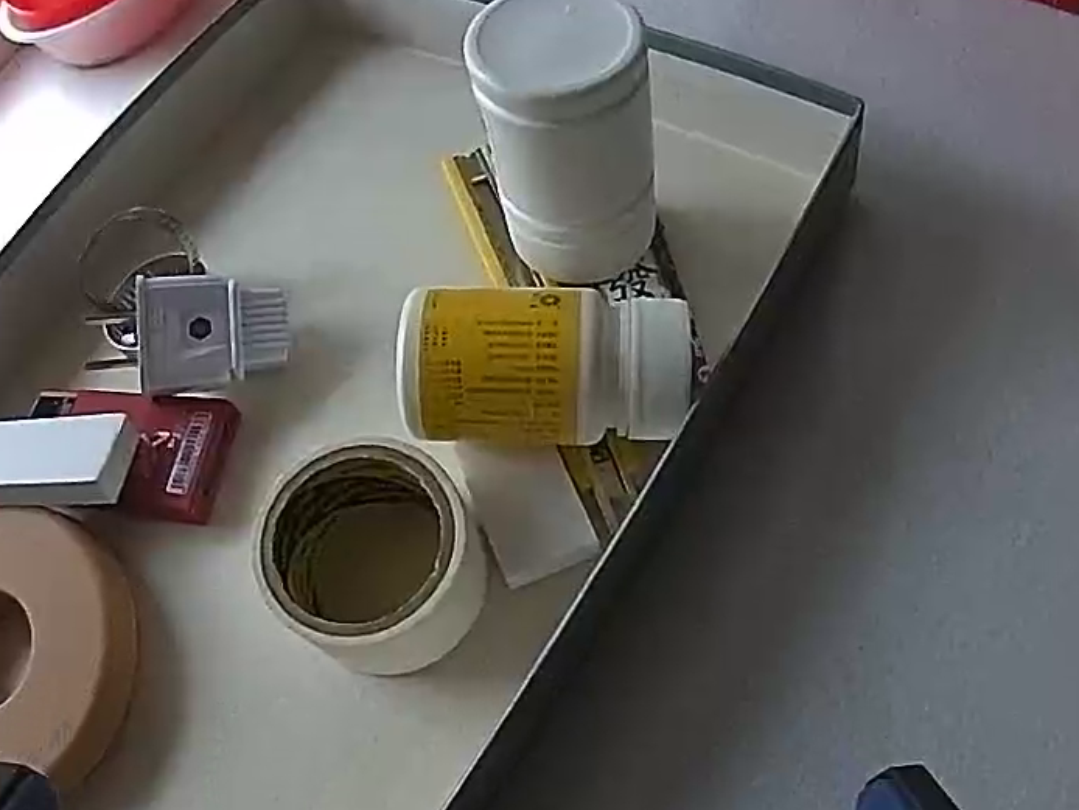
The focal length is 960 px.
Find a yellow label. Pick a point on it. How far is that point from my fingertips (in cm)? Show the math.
Where the fingertips would meet: pixel (465, 758), depth ≈ 12.9 cm
Yellow label: pixel (502, 355), depth ≈ 19.6 cm
Forward = object depth - fingertip depth = 19.6 - 12.9 = 6.7 cm
Right of the fingertips ≈ 0.8 cm
Down from the fingertips ≈ -6.5 cm
Total distance = √(forward² + right² + down²) = √(6.7² + 0.8² + (-6.5)²) = 9.4 cm
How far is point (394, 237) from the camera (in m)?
0.271
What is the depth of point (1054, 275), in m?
0.227
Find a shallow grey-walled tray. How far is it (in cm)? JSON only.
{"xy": [277, 796], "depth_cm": 21.5}
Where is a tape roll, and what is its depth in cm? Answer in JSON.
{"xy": [372, 565], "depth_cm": 23.0}
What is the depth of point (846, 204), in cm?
24.6
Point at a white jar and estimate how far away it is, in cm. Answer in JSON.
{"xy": [554, 59], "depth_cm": 18.0}
